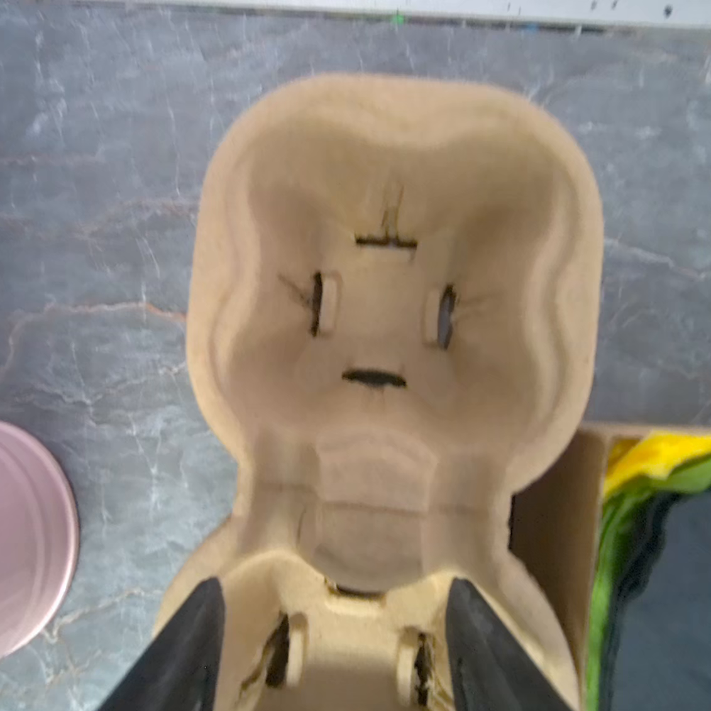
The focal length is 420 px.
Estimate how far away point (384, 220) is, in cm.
14.3
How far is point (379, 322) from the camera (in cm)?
15.4
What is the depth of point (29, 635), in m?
0.169
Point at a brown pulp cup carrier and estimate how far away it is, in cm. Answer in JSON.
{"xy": [399, 258], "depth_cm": 15.3}
